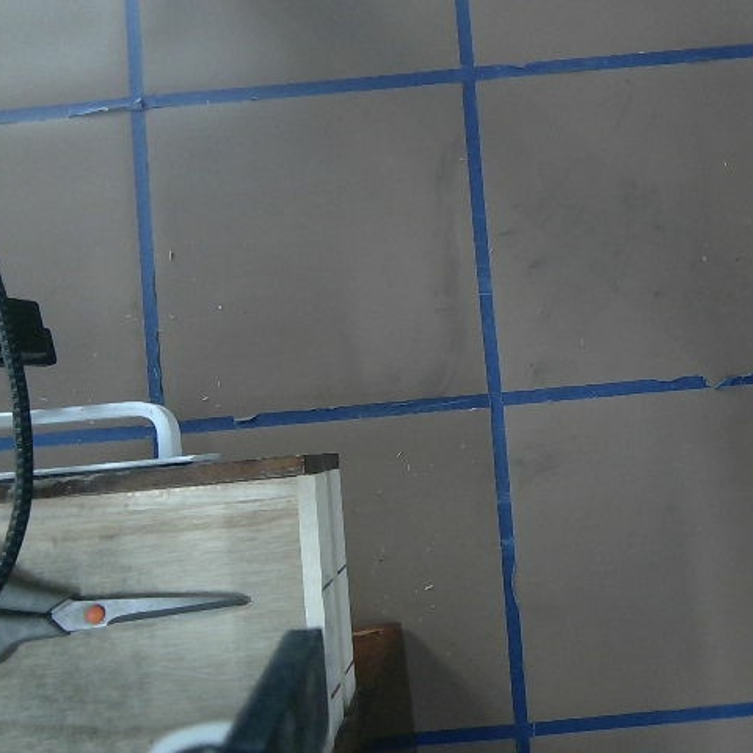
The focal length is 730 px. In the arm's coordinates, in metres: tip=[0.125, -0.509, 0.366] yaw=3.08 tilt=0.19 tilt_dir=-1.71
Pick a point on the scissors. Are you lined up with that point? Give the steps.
Scissors: at (30, 612)
Going straight down, the gripper lands at: (503, 501)
Error right in the image ≈ -0.258 m
Error up in the image ≈ -0.043 m
Image right, in the arm's axes = (cos(yaw), sin(yaw)) = (cos(3.08), sin(3.08)) = (-0.998, 0.062)
Image up, in the arm's axes = (-sin(yaw), cos(yaw)) = (-0.062, -0.998)
Move = error right × image right + error up × image up = -0.258 × (-0.998, 0.062) + (-0.043) × (-0.062, -0.998) = (0.260, 0.027) m
New position = tip + move = (0.125, -0.509) + (0.260, 0.027) = (0.385, -0.482) m
Length of the move = √(0.260² + 0.027²) = 0.261 m
Lined up (within 0.02 m)? 0.261 ≥ 0.02, so no
